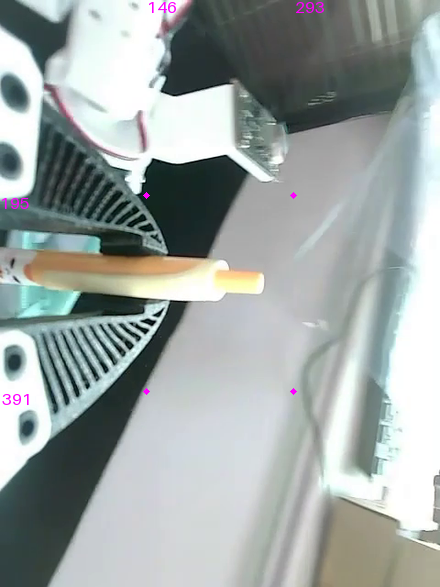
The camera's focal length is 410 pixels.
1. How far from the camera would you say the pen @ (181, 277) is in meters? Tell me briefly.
Estimated at 0.117 m.
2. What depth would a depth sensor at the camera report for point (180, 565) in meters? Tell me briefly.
Point (180, 565) sits about 0.395 m away.
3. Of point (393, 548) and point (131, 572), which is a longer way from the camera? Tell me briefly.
The more distant is point (131, 572).
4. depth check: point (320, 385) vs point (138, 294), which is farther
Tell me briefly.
That's point (320, 385).
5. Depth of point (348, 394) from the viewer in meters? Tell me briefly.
That's 0.380 m.
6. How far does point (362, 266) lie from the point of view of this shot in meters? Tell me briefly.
Looks like 0.443 m.
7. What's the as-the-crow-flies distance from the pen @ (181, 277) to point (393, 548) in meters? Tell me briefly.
Straight line: 0.312 m.
